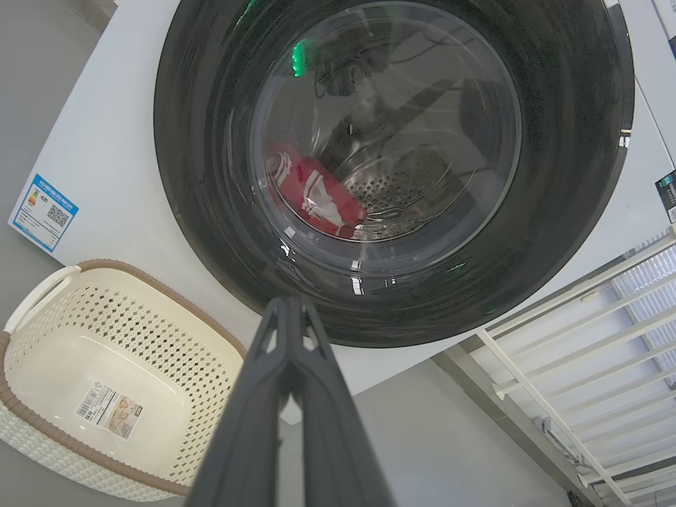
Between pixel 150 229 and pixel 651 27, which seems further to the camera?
pixel 150 229

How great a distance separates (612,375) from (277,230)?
1.377 meters

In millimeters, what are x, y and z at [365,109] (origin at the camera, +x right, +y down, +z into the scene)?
(32, -166, 394)

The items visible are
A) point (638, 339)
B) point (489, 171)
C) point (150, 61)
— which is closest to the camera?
point (150, 61)

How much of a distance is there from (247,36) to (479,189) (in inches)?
11.30

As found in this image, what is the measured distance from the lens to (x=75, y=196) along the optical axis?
1.239 ft

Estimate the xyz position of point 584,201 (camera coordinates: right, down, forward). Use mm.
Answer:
(242, -52, 357)

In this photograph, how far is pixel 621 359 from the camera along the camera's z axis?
124.1 cm

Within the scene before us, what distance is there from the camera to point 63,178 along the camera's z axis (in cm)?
36.6

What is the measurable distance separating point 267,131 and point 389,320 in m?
0.268

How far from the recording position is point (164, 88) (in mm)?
298

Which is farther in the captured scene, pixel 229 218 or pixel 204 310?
pixel 204 310

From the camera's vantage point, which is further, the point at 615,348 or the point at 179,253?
the point at 615,348

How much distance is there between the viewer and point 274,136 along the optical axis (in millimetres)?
388

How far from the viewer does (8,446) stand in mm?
304

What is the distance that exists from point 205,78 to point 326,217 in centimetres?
25.7

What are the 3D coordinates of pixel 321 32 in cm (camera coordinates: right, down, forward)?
(-1.5, -20.9, 31.4)

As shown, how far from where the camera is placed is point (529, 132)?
1.140 ft

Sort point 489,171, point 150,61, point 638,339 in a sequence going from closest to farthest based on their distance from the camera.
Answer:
point 150,61 → point 489,171 → point 638,339

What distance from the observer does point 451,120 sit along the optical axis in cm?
37.4

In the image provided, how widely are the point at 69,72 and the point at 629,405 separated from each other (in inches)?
79.25

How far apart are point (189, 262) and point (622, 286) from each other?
49.94 inches

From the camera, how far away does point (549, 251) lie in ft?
1.274
